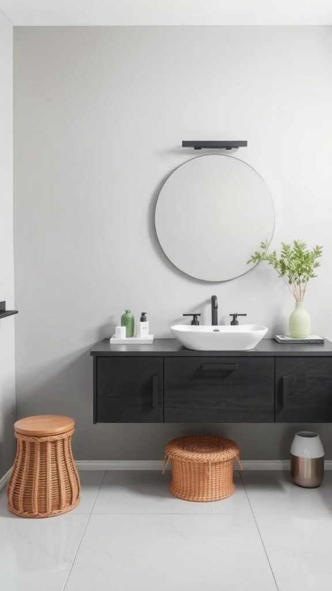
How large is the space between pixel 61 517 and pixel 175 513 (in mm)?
550

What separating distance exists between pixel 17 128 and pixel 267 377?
1.99 meters

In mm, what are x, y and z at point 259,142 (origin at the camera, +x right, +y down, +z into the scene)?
(540, -884, 3158)

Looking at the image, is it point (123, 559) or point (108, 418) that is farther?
point (108, 418)

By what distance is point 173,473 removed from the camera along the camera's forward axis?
9.56 feet

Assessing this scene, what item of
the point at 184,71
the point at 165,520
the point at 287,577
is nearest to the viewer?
the point at 287,577

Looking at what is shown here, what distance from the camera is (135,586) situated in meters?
2.05

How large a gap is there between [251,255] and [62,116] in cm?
136

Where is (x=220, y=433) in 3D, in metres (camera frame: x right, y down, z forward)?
(0.32, 0.82, 3.23)

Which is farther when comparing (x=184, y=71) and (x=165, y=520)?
(x=184, y=71)

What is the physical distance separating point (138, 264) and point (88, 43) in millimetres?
1303

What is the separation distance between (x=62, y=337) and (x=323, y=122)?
197 centimetres

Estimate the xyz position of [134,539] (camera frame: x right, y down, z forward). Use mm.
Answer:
(-141, 1075, 2398)

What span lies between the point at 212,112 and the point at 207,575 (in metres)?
2.38

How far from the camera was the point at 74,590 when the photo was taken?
2.03m

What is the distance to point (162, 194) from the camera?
10.3ft

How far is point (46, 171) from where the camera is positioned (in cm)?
318

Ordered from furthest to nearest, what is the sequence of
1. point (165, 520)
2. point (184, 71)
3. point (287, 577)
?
point (184, 71), point (165, 520), point (287, 577)

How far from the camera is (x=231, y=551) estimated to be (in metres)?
2.29

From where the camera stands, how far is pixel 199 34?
10.3ft

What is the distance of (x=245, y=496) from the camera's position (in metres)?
2.87

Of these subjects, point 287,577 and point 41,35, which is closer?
point 287,577

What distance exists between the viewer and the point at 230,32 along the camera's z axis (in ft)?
10.3
